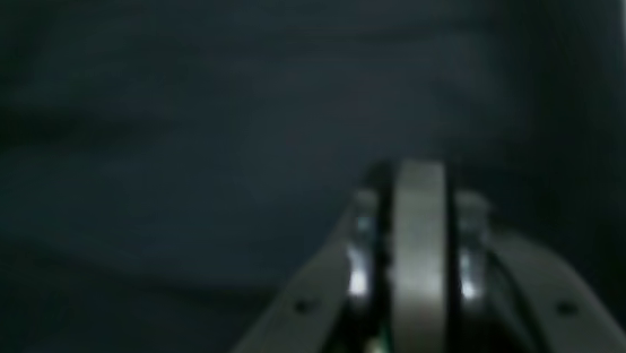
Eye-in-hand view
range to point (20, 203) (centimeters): 23
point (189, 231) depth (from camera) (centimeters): 21
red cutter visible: No.
